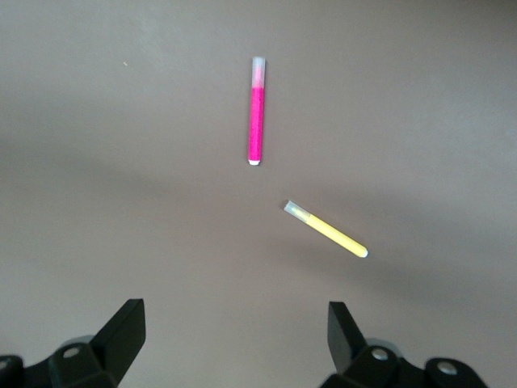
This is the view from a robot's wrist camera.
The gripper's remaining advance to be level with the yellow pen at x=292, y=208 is 10.7 inches.
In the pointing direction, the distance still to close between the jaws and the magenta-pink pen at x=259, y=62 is 9.6 inches.
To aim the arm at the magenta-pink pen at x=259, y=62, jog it 0.5 inches to the right and 7.7 inches up.
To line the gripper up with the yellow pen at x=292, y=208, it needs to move 2.2 inches to the right.
